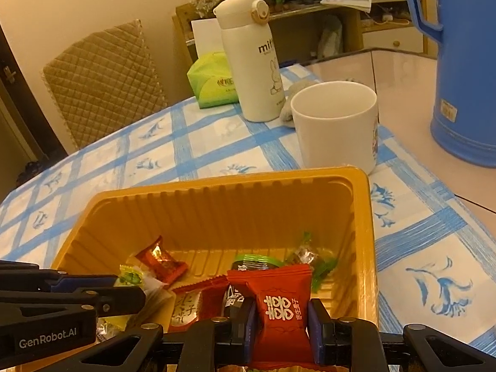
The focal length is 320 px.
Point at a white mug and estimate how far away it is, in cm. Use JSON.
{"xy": [333, 104], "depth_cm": 31.3}
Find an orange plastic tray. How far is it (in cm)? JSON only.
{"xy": [208, 220], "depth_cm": 27.9}
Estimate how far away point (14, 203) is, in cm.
50.4
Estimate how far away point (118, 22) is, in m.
0.964
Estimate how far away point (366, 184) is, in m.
0.221
